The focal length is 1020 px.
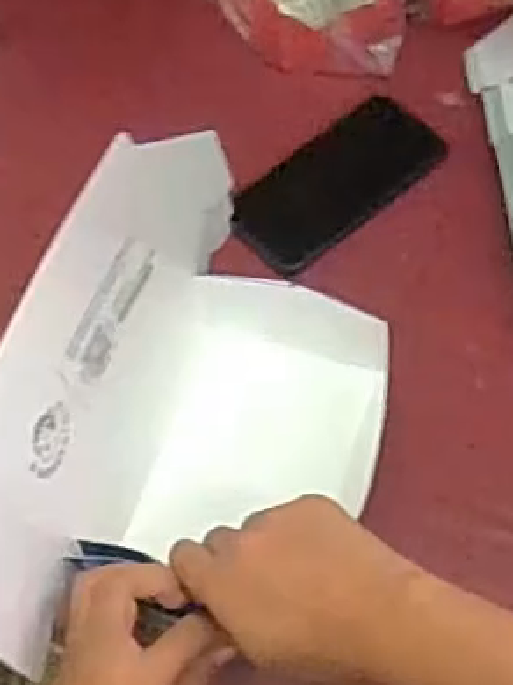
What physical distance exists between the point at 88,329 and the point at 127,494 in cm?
12.1

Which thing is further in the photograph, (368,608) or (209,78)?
(209,78)

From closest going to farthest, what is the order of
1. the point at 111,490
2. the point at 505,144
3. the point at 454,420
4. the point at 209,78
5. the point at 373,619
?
the point at 373,619 → the point at 111,490 → the point at 454,420 → the point at 505,144 → the point at 209,78

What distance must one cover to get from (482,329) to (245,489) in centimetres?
20.7

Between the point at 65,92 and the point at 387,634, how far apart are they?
0.54 meters

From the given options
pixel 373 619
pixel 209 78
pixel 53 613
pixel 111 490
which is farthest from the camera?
pixel 209 78

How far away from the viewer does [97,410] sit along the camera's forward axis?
0.53 m

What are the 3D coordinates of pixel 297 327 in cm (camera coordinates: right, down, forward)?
(2.3, -0.8, 57.0)

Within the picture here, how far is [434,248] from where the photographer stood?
70.6 centimetres

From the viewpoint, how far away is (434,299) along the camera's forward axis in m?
0.69

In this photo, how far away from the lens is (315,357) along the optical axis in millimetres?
566

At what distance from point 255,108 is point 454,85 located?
155 mm

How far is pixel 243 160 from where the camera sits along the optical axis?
81.4 cm

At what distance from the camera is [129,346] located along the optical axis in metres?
0.54

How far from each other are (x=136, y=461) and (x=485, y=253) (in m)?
0.29

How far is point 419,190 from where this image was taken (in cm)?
73.5

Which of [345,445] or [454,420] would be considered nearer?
[345,445]

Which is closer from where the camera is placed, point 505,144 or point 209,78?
point 505,144

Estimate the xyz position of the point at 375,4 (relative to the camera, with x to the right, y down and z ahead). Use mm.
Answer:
(90, -255, 778)

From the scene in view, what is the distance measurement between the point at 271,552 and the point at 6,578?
0.12 meters

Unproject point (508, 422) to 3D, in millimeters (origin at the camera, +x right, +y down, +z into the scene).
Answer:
(162, 52, 652)

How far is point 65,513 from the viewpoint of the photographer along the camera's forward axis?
0.52 m

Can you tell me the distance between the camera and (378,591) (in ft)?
1.46
